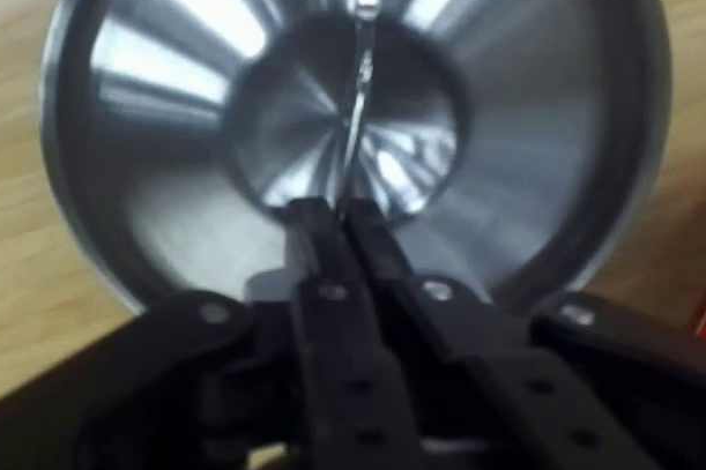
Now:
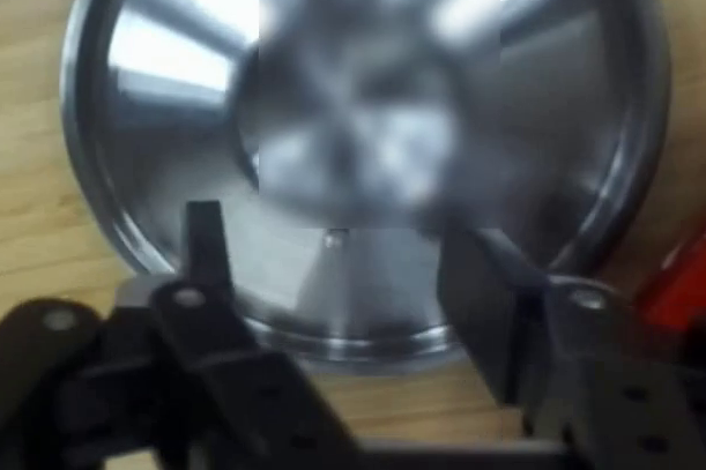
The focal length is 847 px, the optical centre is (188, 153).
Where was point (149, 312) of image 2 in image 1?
on the gripper
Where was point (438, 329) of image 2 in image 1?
hidden
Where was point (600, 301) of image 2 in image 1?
on the gripper
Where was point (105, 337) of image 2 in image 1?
on the gripper
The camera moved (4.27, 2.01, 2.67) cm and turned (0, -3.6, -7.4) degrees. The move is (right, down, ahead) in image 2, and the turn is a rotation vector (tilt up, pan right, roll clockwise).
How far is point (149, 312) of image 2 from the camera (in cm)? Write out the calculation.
Match in image 1: it moves with the camera, so can't triangulate
Depth by eye ≈ 12.3 cm
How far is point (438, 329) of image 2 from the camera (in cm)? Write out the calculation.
Match in image 1: hidden, so can't triangulate
Depth by eye ≈ 19.1 cm
